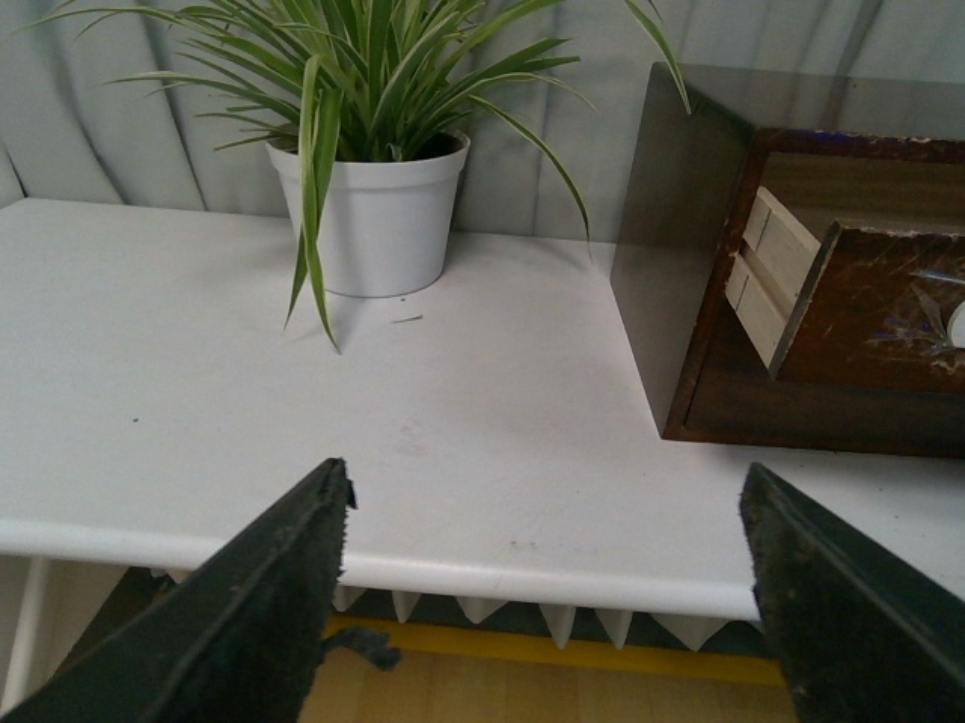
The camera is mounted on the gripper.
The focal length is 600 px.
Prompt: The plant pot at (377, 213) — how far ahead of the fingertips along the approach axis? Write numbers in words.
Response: Four hundred twenty-three millimetres.

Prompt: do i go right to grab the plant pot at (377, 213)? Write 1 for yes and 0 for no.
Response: 0

